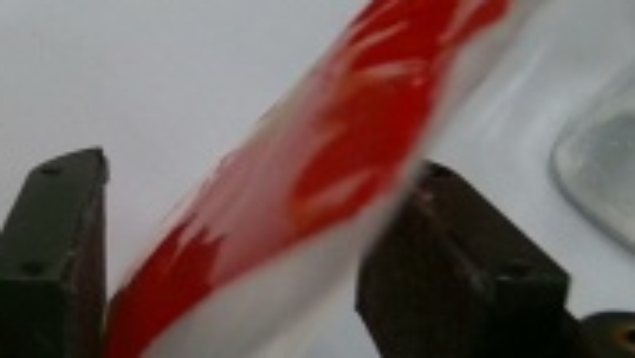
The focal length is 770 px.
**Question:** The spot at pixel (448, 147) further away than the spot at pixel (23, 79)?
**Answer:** yes

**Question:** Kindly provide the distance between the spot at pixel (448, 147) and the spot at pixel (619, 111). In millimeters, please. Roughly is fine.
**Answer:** 60

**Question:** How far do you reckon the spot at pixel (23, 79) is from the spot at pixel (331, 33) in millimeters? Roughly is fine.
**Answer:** 133

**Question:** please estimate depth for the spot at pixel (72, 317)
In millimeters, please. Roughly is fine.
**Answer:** 77

